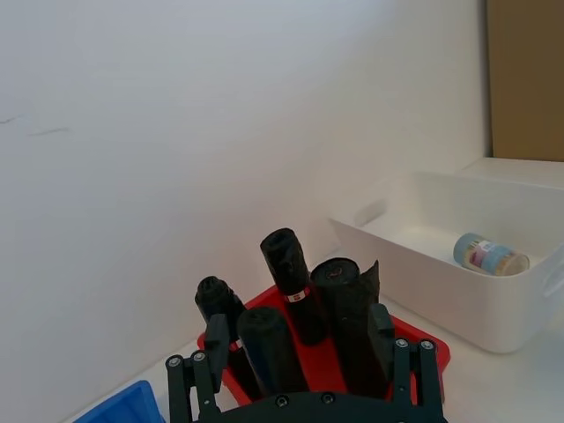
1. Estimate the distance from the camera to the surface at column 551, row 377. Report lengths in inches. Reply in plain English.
The depth of the surface at column 551, row 377 is 13 in.
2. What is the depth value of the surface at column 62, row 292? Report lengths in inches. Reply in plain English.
The estimated depth of the surface at column 62, row 292 from the camera is 17 in.
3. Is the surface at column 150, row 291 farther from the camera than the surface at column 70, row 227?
yes
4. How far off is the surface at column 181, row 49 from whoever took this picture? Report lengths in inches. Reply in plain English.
The distance from the camera to the surface at column 181, row 49 is 18 in.
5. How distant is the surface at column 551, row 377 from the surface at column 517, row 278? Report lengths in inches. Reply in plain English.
The vector from the surface at column 517, row 278 to the surface at column 551, row 377 has a length of 5 in.
